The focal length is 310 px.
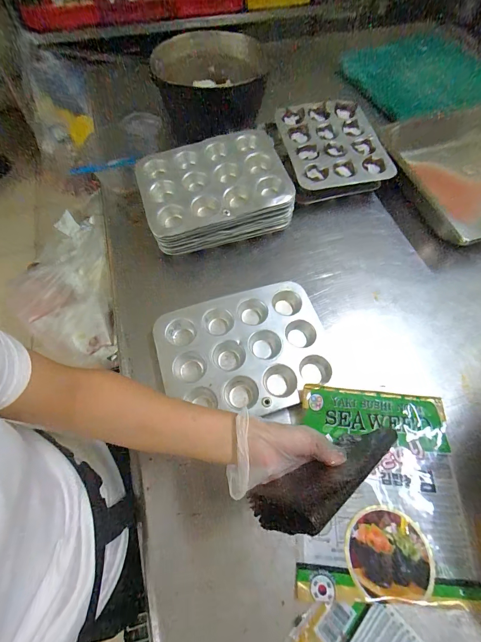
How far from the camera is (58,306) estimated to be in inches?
45.95

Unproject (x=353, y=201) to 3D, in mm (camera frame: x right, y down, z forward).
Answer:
(224, -236, 608)

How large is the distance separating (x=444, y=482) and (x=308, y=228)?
1.434 feet

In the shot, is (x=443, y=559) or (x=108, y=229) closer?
(x=443, y=559)

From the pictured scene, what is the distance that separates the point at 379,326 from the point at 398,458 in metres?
0.195

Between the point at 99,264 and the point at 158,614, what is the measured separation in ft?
3.410

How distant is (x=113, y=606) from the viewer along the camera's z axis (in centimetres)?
36.0

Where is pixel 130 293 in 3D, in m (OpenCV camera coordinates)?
(-0.424, -0.108, 1.190)

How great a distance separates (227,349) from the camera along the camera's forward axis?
1.525 ft

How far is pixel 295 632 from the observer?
0.319 m

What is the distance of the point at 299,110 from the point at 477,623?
0.833m

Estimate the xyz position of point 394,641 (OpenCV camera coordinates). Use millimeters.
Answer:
(158, 329, 316)

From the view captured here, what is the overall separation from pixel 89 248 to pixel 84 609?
1114 mm

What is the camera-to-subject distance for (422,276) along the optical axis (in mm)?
526

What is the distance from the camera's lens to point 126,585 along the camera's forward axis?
368 mm

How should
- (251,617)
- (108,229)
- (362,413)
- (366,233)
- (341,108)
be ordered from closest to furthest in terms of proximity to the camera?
(251,617) → (362,413) → (366,233) → (341,108) → (108,229)

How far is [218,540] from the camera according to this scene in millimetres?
358

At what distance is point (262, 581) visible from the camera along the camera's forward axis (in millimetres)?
338

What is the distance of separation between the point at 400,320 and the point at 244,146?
0.410m

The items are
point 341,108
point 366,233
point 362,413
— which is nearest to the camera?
point 362,413

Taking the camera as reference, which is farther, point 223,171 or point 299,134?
point 299,134

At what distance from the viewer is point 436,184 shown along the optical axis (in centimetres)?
60.3

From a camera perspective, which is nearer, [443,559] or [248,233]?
[443,559]
